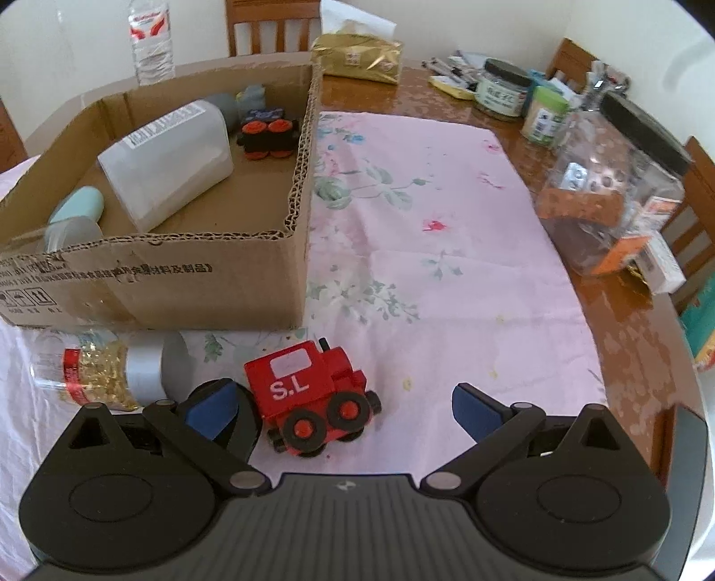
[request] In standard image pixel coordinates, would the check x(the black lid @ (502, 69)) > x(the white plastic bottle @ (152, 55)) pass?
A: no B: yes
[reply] B
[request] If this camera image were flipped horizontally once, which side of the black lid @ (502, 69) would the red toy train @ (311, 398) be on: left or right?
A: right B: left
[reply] A
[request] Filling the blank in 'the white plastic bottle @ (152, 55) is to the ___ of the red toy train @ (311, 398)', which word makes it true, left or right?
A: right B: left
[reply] B
